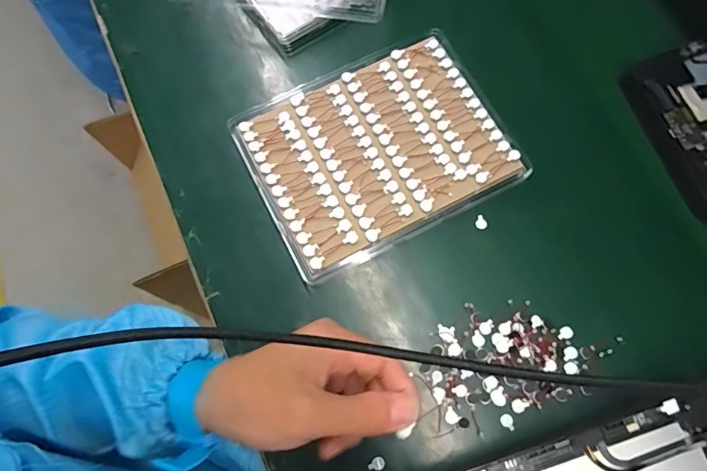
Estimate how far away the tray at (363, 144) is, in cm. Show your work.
Edges: (263, 203), (482, 96)
Actual span: about 21.1 cm
Span in pixels = sqrt((482 - 263)^2 + (203 - 96)^2) = 244 px
Focal length: about 460 px
Distance from the camera = focal length * actual span / span in pixels = 460 * 21.1 / 244 = 39.8 cm
